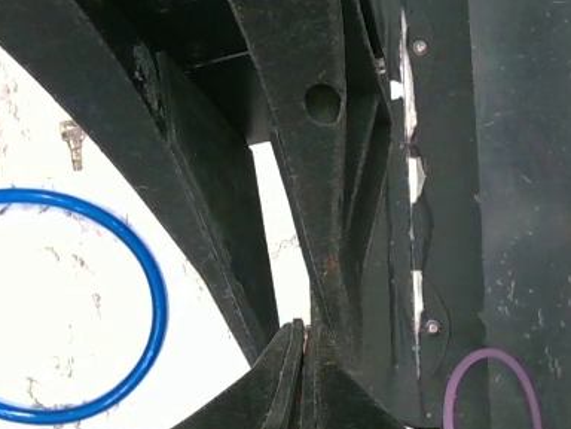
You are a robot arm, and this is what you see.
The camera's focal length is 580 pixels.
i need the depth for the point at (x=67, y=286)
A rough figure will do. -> About 47 centimeters
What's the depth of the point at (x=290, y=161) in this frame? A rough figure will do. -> About 14 centimeters
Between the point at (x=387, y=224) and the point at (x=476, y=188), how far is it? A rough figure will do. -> About 9 centimeters
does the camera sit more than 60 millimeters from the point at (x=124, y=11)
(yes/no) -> Yes
